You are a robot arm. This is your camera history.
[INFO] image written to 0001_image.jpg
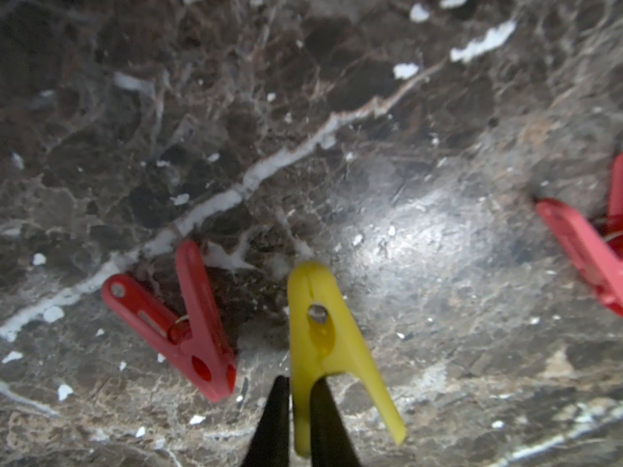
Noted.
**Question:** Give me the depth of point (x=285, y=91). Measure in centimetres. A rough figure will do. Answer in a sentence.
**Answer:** In camera coordinates, point (x=285, y=91) has a depth of 8cm.

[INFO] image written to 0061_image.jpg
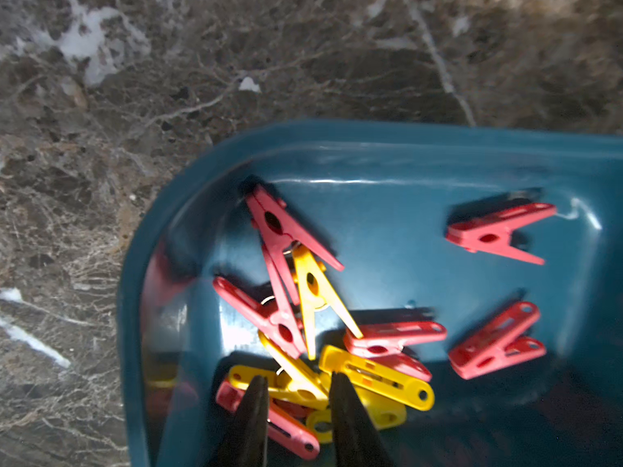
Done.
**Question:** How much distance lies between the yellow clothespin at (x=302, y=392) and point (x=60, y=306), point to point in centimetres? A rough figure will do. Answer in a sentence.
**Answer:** The distance of the yellow clothespin at (x=302, y=392) from point (x=60, y=306) is about 13cm.

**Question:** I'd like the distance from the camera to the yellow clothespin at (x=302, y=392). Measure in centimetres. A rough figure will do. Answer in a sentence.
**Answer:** From where the picture was taken, the yellow clothespin at (x=302, y=392) is about 15cm away.

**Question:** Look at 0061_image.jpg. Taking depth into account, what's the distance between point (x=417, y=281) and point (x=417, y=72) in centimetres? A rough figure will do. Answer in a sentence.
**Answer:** The straight-line distance between point (x=417, y=281) and point (x=417, y=72) is 10cm.

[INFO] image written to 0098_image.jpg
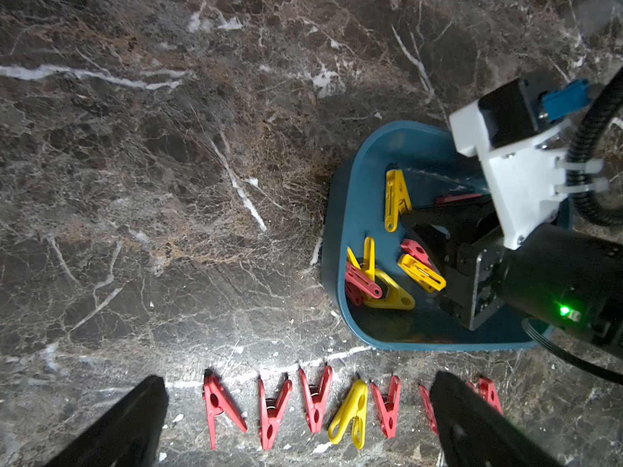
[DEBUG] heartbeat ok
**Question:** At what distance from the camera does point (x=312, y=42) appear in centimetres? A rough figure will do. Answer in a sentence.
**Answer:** The range from the camera to point (x=312, y=42) is 25cm.

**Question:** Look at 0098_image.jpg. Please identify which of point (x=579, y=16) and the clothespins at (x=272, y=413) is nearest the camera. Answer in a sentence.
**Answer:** The nearer to the camera, of point (x=579, y=16) and the clothespins at (x=272, y=413), is the clothespins at (x=272, y=413).

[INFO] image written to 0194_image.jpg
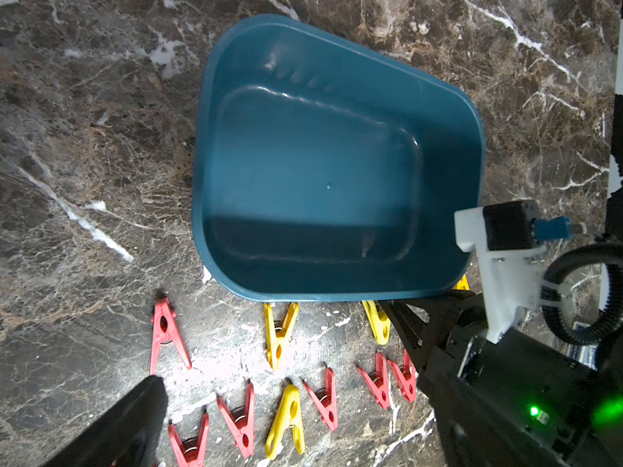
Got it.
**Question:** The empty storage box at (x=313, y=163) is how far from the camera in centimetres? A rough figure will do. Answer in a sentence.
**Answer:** The z-distance from the camera to the empty storage box at (x=313, y=163) is 25cm.

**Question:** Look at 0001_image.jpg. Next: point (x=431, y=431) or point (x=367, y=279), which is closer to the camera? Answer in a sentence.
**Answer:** Of point (x=431, y=431) and point (x=367, y=279), the one in front from the camera's view is point (x=367, y=279).

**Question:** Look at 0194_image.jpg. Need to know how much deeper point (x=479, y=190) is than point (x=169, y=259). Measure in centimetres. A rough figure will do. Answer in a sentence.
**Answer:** Compared with point (x=169, y=259), point (x=479, y=190) is farther from the lens by 5cm.

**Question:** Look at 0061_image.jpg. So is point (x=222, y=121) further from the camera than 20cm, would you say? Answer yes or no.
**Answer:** no

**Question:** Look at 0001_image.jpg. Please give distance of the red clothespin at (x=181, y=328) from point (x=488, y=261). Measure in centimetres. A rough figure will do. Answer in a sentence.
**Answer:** From the red clothespin at (x=181, y=328) to point (x=488, y=261) it is 11cm.

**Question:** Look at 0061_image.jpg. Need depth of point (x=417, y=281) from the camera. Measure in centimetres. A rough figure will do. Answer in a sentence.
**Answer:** The distance between the camera and point (x=417, y=281) comes out to 16cm.

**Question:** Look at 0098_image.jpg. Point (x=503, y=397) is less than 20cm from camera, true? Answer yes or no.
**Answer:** no

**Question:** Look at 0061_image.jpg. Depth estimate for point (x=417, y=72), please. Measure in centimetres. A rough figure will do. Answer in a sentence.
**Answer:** The camera is separated from point (x=417, y=72) by 13cm.

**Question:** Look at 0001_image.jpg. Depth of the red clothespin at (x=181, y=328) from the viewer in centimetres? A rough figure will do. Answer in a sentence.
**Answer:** The photo places the red clothespin at (x=181, y=328) at a depth of 9cm.

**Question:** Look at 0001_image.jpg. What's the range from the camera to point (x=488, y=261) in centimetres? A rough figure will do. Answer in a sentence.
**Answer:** The distance between the lens and point (x=488, y=261) is 10cm.

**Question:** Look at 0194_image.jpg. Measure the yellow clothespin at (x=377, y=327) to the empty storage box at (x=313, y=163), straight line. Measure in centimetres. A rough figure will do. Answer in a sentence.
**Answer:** The distance of the yellow clothespin at (x=377, y=327) from the empty storage box at (x=313, y=163) is about 17cm.

